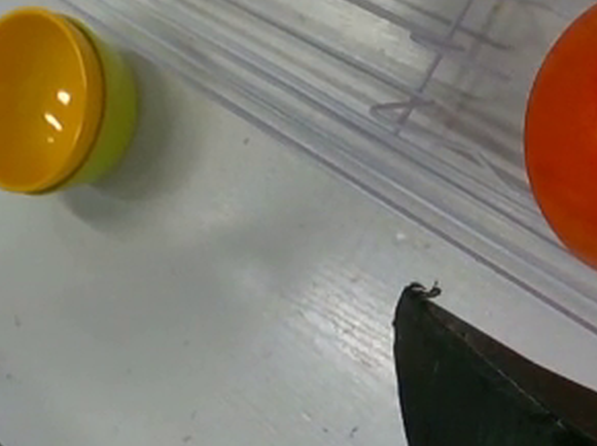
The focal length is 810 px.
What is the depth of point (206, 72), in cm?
48.8
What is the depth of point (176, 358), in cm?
49.0
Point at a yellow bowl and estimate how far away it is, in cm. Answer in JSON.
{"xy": [48, 99], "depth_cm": 52.0}
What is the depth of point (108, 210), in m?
0.530
